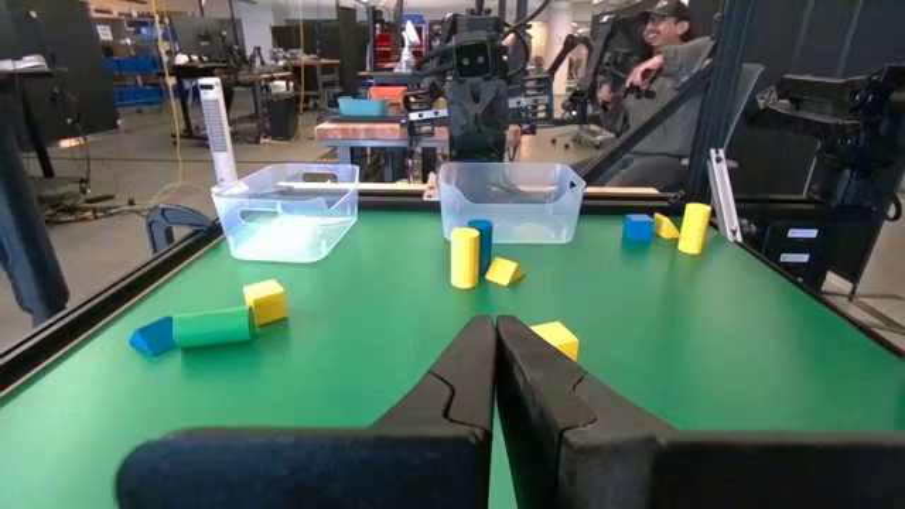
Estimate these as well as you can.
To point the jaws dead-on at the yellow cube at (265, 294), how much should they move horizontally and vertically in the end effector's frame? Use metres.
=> 0.195 m left, 0.127 m down.
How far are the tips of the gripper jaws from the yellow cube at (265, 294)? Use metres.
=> Around 0.384 m.
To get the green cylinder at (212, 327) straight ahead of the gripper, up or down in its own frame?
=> Down.
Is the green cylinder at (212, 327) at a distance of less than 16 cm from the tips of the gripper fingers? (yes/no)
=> No.
